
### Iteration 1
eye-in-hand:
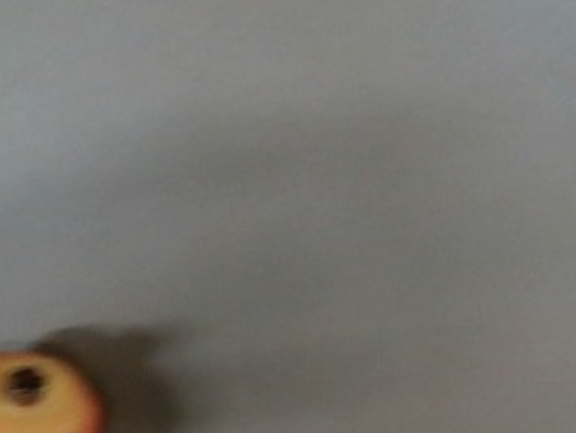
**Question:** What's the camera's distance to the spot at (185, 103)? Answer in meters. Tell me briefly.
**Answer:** Somewhere near 0.379 m.

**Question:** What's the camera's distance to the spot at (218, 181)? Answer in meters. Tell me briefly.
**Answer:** 0.383 m.

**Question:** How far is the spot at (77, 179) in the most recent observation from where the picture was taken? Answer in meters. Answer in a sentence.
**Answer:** That's 0.397 m.


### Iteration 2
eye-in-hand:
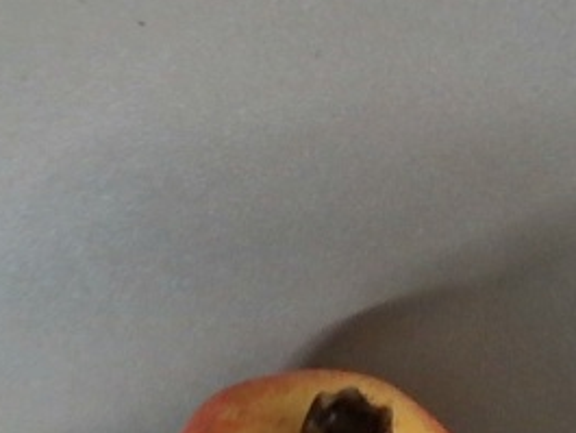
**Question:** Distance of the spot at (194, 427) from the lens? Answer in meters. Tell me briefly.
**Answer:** Roughly 0.182 m from the viewpoint.

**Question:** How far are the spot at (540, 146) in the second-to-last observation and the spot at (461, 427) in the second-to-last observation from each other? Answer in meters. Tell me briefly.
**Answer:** Somewhere around 0.133 m.


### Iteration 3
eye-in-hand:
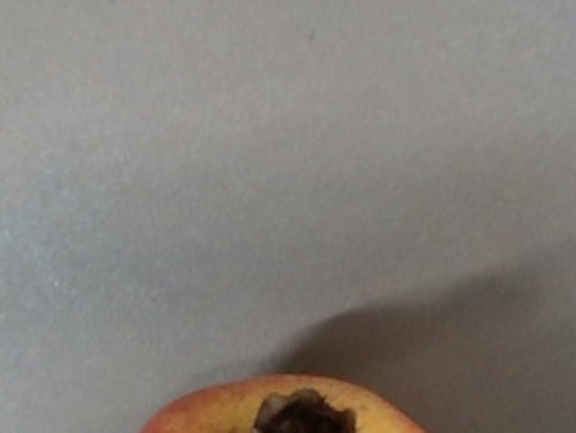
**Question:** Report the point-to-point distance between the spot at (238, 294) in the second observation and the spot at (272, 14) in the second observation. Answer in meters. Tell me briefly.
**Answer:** About 0.068 m.


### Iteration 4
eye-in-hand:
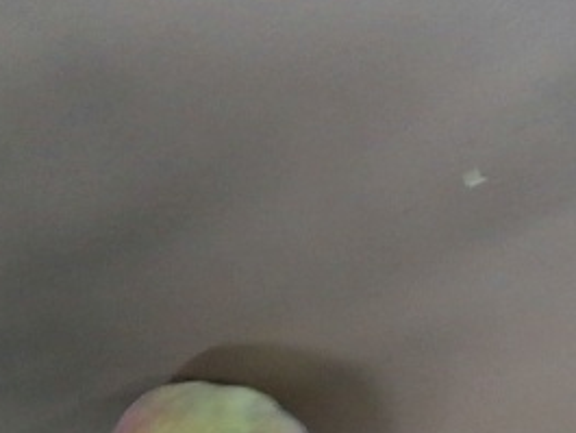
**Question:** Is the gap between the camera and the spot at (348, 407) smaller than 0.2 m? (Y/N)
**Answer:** N

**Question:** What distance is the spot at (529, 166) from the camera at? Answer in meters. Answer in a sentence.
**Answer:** I'd estimate 0.274 m.


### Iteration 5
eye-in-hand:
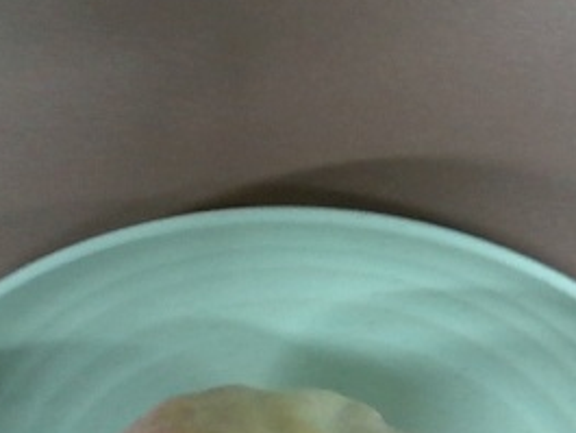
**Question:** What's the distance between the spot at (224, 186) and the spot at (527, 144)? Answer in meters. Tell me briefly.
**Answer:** Roughly 0.068 m in a straight line.

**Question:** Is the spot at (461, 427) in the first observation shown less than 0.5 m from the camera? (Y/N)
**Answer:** Y

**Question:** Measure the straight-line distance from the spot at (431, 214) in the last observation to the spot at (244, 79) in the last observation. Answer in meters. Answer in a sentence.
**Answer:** I'd say 0.051 m.

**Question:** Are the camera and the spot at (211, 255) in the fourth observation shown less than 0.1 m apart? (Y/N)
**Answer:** N

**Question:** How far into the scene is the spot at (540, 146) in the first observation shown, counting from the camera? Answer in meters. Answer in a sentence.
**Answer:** It's roughly 0.351 m from the lens.

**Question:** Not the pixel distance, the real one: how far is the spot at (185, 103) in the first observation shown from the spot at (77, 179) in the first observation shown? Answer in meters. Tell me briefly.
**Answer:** Roughly 0.064 m in a straight line.

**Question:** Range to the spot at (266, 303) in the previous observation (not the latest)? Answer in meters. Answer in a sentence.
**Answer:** Its depth is about 0.301 m.

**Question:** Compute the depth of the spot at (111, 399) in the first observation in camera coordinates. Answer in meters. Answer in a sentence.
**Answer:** The spot at (111, 399) in the first observation sits about 0.415 m away.

